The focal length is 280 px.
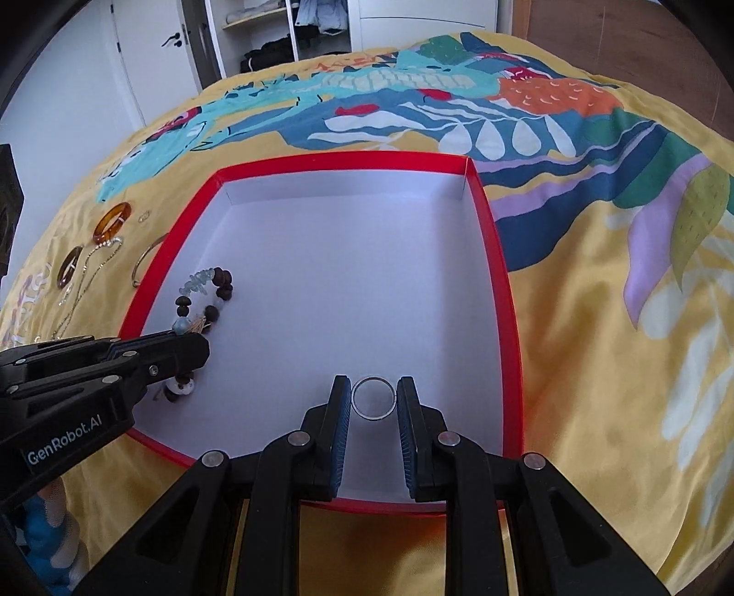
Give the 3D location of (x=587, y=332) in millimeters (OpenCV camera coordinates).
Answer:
(114, 11, 118)

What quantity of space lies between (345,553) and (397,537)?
0.96 inches

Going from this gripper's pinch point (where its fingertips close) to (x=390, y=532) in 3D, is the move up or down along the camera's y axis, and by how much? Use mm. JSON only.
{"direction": "down", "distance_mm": 59}

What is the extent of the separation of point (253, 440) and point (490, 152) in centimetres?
30.9

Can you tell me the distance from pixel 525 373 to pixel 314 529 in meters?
0.13

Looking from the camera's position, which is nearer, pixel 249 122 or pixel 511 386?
pixel 511 386

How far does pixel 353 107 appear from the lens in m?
0.33

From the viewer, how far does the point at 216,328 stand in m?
0.15

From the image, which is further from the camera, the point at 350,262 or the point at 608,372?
the point at 350,262

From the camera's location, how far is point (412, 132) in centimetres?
25.9

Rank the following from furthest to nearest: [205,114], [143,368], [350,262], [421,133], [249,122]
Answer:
[205,114], [249,122], [421,133], [350,262], [143,368]

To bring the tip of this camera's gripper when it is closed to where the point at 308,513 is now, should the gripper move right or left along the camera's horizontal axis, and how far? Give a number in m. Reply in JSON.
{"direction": "left", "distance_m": 0.030}

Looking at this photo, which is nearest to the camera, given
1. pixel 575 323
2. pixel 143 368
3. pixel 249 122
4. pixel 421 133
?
pixel 143 368

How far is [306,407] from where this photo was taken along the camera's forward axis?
131 millimetres

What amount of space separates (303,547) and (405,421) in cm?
8.0

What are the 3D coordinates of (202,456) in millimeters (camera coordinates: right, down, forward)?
(-50, 42, 63)

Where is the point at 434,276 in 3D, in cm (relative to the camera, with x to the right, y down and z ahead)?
(3.7, -2.2, 16.6)

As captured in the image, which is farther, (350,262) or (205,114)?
(205,114)

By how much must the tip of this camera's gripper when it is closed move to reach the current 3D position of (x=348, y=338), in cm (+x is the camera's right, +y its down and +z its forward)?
(-1.4, -2.3, 2.1)

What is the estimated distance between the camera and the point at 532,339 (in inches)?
5.36

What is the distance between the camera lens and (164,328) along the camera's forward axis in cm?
15.2

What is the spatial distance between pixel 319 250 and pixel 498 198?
0.15 m

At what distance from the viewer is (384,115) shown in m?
0.29

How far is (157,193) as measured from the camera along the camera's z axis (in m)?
0.27

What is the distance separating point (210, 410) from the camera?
0.13m

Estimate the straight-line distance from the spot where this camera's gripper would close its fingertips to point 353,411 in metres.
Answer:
0.01
